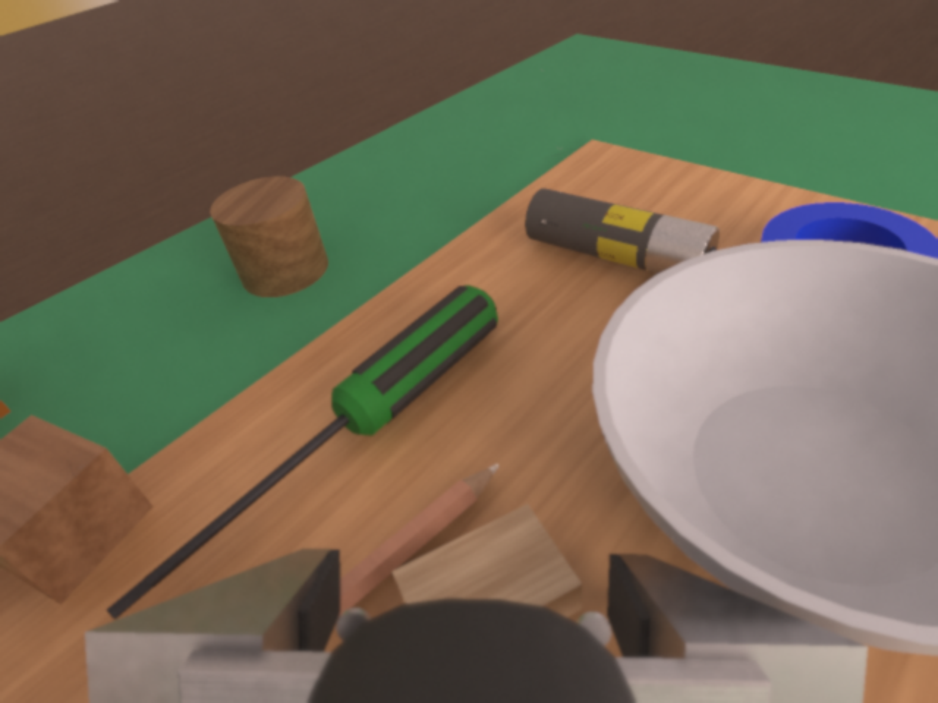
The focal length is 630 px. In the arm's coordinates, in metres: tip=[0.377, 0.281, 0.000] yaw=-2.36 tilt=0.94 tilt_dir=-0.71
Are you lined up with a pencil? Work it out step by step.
Pencil: at (411, 538)
Spot straight below the gripper: (479, 605)
Offset right in the image ≈ -0.016 m
Offset up in the image ≈ 0.015 m
Image right, in the arm's axes = (cos(yaw), sin(yaw)) = (cos(-2.36), sin(-2.36)) = (-0.710, -0.704)
Image up, in the arm's axes = (-sin(yaw), cos(yaw)) = (0.704, -0.710)
Move = offset right × image right + offset up × image up = -0.016 × (-0.710, -0.704) + 0.015 × (0.704, -0.710) = (0.022, 0.001) m
New position = tip + move = (0.377, 0.281) + (0.022, 0.001) = (0.399, 0.282) m
Distance to move = √(0.022² + 0.001²) = 0.022 m
Lined up (within 0.02 m)? 0.022 ≥ 0.02, so no
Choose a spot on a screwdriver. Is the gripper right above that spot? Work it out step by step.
Screwdriver: at (364, 402)
Spot straight below the gripper: (479, 605)
Offset right in the image ≈ -0.031 m
Offset up in the image ≈ 0.054 m
Image right, in the arm's axes = (cos(yaw), sin(yaw)) = (cos(-2.36), sin(-2.36)) = (-0.710, -0.704)
Image up, in the arm's axes = (-sin(yaw), cos(yaw)) = (0.704, -0.710)
Move = offset right × image right + offset up × image up = -0.031 × (-0.710, -0.704) + 0.054 × (0.704, -0.710) = (0.060, -0.017) m
New position = tip + move = (0.377, 0.281) + (0.060, -0.017) = (0.437, 0.264) m
Distance to move = √(0.060² + (-0.017)²) = 0.062 m
Lined up (within 0.02 m)? 0.062 ≥ 0.02, so no
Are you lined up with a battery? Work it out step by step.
Battery: at (616, 232)
Spot straight below the gripper: (479, 605)
Offset right in the image ≈ 0.052 m
Offset up in the image ≈ 0.130 m
Image right, in the arm's axes = (cos(yaw), sin(yaw)) = (cos(-2.36), sin(-2.36)) = (-0.710, -0.704)
Image up, in the arm's axes = (-sin(yaw), cos(yaw)) = (0.704, -0.710)
Move = offset right × image right + offset up × image up = 0.052 × (-0.710, -0.704) + 0.130 × (0.704, -0.710) = (0.055, -0.129) m
New position = tip + move = (0.377, 0.281) + (0.055, -0.129) = (0.432, 0.152) m
Distance to move = √(0.055² + (-0.129)²) = 0.140 m
Lined up (within 0.02 m)? 0.140 ≥ 0.02, so no
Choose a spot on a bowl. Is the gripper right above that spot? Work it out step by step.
Bowl: at (789, 428)
Spot straight below the gripper: (479, 605)
Offset right in the image ≈ 0.085 m
Offset up in the image ≈ 0.045 m
Image right, in the arm's axes = (cos(yaw), sin(yaw)) = (cos(-2.36), sin(-2.36)) = (-0.710, -0.704)
Image up, in the arm's axes = (-sin(yaw), cos(yaw)) = (0.704, -0.710)
Move = offset right × image right + offset up × image up = 0.085 × (-0.710, -0.704) + 0.045 × (0.704, -0.710) = (-0.029, -0.092) m
New position = tip + move = (0.377, 0.281) + (-0.029, -0.092) = (0.348, 0.189) m
Distance to move = √((-0.029)² + (-0.092)²) = 0.096 m
Lined up (within 0.02 m)? 0.096 ≥ 0.02, so no
